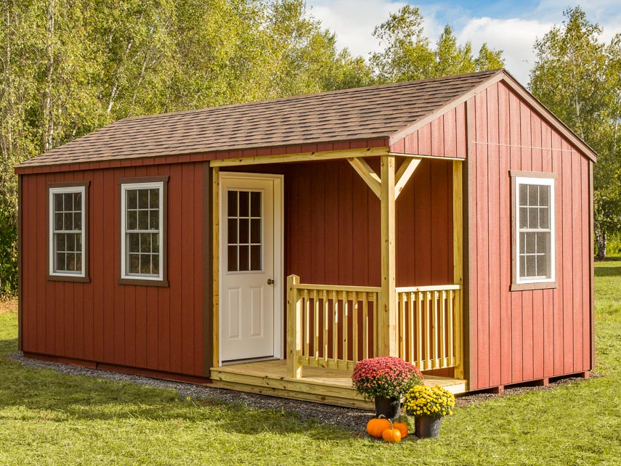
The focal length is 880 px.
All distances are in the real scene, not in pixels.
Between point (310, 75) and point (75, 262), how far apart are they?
107 ft

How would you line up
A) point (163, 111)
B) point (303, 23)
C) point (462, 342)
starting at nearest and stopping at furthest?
point (462, 342) < point (163, 111) < point (303, 23)

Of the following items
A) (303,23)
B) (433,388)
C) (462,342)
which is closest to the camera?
(433,388)

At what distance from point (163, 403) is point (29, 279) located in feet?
14.4

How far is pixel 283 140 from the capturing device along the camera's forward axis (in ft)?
29.4

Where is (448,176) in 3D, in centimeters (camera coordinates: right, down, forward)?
(144, -59, 922)

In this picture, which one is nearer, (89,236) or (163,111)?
(89,236)

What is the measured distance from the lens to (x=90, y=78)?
21.3 meters

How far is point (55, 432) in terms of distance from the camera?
7.11m

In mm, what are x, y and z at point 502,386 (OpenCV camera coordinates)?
(1971, 1573, 9073)

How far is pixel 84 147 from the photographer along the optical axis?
39.0 feet

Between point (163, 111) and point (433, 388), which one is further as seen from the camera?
point (163, 111)

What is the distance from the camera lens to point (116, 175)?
420 inches

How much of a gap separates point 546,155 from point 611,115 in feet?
87.7

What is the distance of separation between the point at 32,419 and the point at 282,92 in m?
28.3

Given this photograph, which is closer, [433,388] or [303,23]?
[433,388]

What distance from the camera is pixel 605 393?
9.06m

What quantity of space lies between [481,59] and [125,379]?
110 feet

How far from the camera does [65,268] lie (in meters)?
11.5

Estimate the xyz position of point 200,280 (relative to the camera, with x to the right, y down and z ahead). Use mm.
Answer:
(-1206, 523, 9694)

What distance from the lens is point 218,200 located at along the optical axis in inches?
379

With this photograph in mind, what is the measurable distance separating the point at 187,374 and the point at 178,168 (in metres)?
2.33

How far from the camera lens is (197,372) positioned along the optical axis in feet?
32.0
